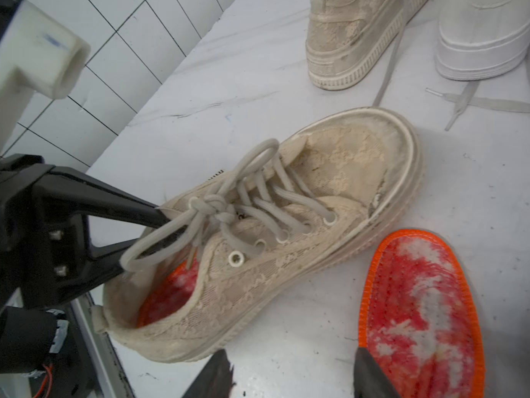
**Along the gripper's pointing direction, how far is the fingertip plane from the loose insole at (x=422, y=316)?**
approximately 2.7 in

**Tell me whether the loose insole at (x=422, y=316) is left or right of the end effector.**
right

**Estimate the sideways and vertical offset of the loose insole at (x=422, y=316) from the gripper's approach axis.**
3.5 in right; 1.9 in down

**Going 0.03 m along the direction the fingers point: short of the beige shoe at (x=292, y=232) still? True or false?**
true

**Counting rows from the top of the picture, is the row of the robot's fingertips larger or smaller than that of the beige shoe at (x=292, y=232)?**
larger

